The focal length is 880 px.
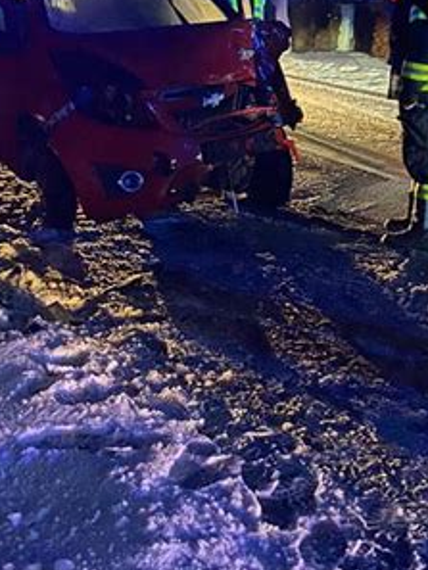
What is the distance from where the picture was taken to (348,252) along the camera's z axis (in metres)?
5.11

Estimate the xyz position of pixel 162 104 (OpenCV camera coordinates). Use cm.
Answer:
(-28, -99, 476)

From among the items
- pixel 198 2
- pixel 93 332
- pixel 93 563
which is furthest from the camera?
pixel 198 2

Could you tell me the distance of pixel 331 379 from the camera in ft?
11.8

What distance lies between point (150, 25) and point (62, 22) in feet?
1.89

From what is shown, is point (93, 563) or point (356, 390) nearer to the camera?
point (93, 563)

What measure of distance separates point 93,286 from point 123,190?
2.12 feet

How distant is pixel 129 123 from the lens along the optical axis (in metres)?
4.73

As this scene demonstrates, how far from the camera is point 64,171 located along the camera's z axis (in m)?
5.10

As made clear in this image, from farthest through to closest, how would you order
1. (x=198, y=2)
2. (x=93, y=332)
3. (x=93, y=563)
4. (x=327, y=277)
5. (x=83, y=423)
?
(x=198, y=2) → (x=327, y=277) → (x=93, y=332) → (x=83, y=423) → (x=93, y=563)

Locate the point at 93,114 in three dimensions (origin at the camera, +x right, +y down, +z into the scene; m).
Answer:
(-0.66, -0.93, 4.74)

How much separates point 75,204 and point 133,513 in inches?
114

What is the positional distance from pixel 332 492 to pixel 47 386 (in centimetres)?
116

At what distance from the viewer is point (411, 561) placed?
8.24 feet

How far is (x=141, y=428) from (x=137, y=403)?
0.62 feet

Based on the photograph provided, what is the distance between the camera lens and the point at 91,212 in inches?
191

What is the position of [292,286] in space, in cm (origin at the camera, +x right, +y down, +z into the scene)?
(40, 1, 455)

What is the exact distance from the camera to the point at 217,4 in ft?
19.4

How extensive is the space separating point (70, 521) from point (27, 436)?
494mm

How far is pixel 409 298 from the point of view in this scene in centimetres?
444

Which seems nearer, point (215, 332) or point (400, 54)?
point (215, 332)

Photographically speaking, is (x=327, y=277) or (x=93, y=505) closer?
(x=93, y=505)

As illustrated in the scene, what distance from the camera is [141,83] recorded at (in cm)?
477
